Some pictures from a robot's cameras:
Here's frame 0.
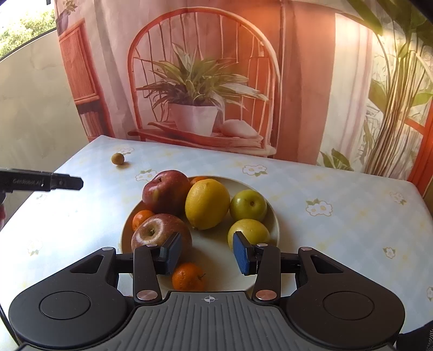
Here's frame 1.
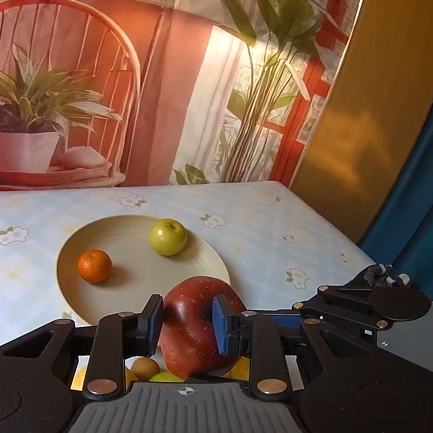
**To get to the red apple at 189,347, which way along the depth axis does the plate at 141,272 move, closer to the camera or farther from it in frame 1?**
closer

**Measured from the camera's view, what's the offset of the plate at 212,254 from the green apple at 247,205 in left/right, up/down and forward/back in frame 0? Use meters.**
left 0.041 metres, down 0.060 metres, back 0.002 metres

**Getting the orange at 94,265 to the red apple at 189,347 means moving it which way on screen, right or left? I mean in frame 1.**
right

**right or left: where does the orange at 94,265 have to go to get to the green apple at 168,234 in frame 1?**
right

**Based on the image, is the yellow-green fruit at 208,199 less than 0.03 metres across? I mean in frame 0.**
no

